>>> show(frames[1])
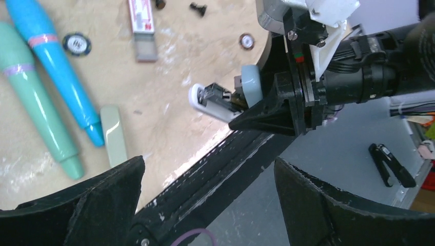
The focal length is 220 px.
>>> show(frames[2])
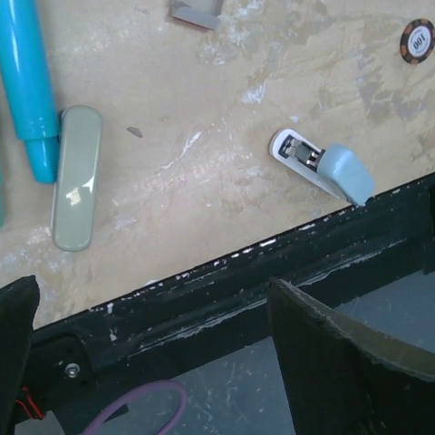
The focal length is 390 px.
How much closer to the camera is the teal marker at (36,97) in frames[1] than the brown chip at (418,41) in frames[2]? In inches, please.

2.5 inches

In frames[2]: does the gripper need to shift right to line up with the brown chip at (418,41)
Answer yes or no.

Yes

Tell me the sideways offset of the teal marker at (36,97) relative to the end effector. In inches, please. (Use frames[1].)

Left 9.8 inches

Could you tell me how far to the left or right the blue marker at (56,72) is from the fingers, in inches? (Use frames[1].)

Left 9.0 inches

